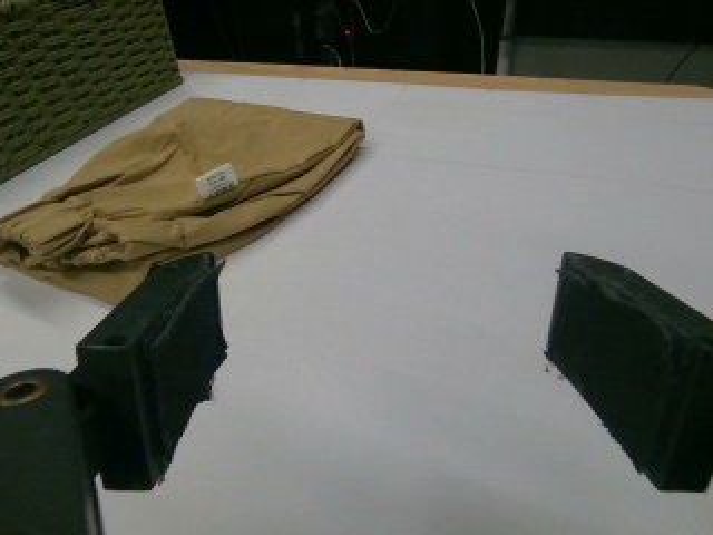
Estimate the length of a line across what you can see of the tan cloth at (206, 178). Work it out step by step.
Real size: about 22.2 cm
Endpoints: (36, 275), (317, 115)
Apparent size = sqrt((317 - 36)^2 + (275 - 115)^2) = 323 px
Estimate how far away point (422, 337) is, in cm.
22.5
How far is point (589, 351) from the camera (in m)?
0.089
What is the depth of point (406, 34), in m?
1.610
